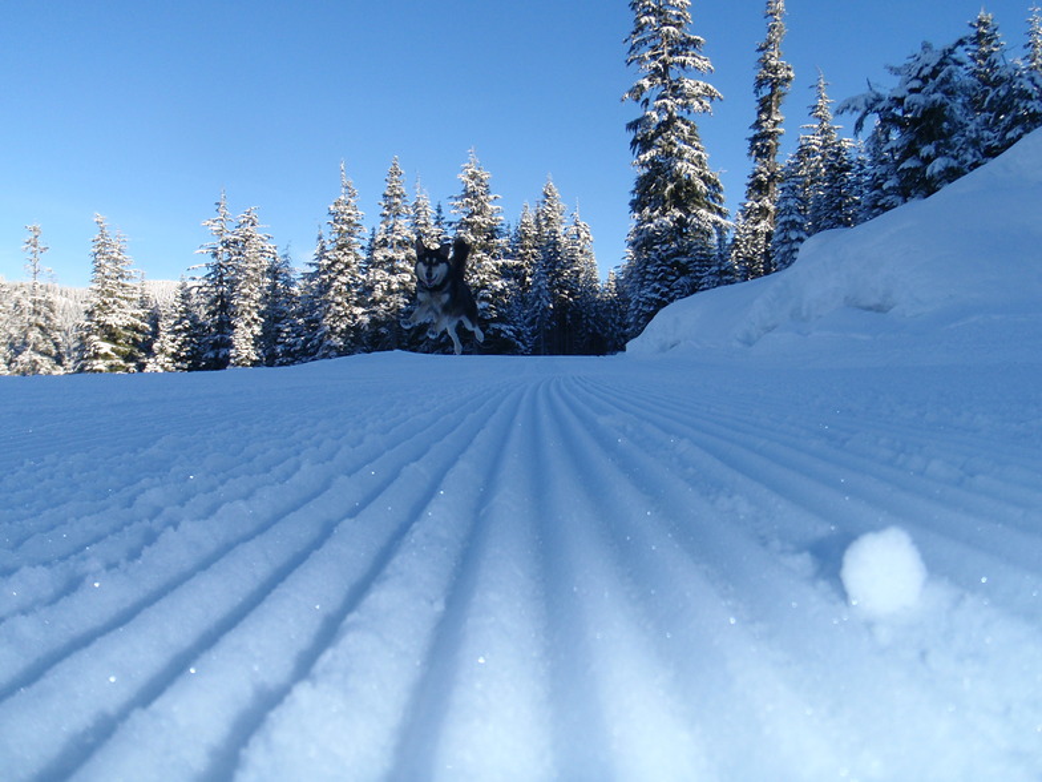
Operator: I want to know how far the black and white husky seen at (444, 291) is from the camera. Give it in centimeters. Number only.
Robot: 481.2
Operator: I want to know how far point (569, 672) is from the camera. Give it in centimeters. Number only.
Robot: 98.7
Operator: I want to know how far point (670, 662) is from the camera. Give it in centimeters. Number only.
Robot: 98.9
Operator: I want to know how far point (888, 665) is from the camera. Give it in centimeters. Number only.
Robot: 98.1
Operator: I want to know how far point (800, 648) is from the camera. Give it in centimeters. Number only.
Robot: 99.1
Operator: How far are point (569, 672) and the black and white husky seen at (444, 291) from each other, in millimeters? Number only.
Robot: 4026
